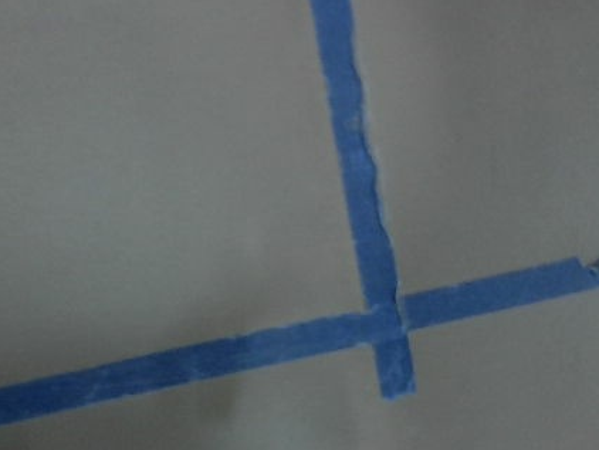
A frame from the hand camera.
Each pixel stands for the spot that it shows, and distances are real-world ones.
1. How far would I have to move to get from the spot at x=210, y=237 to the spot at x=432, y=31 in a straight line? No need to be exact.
Around 8 centimetres
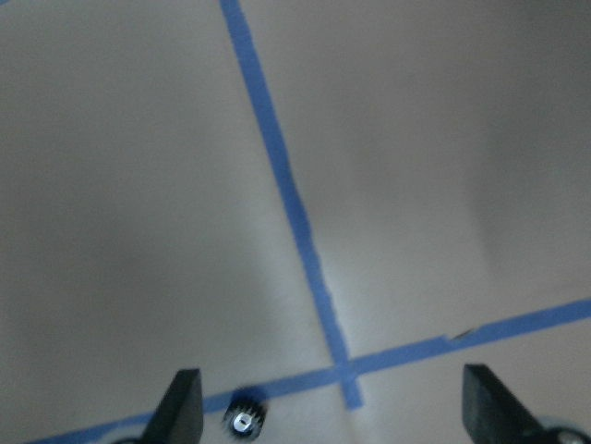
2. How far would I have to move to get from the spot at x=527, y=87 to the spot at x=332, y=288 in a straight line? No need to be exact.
Around 13 centimetres
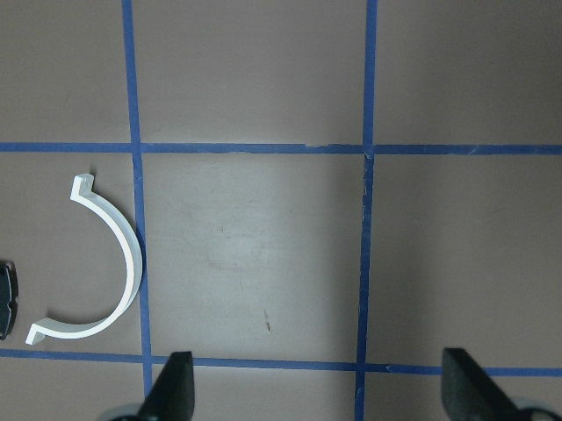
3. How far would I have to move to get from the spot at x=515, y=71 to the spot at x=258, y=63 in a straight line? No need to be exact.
Around 25 centimetres
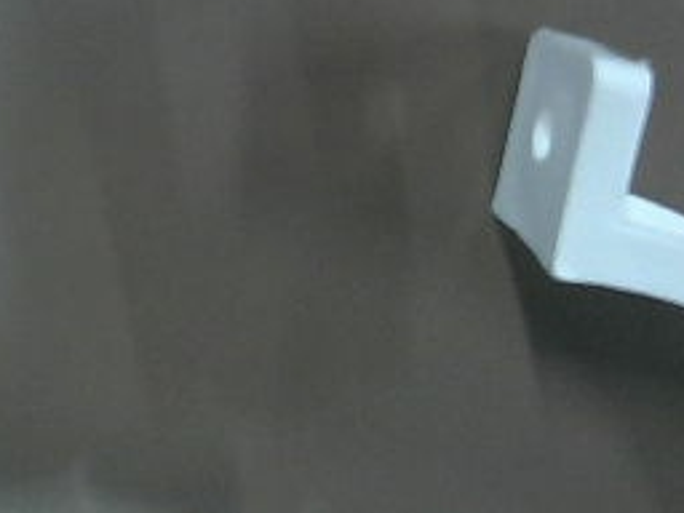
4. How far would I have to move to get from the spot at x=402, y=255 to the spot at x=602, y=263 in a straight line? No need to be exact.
Around 3 centimetres
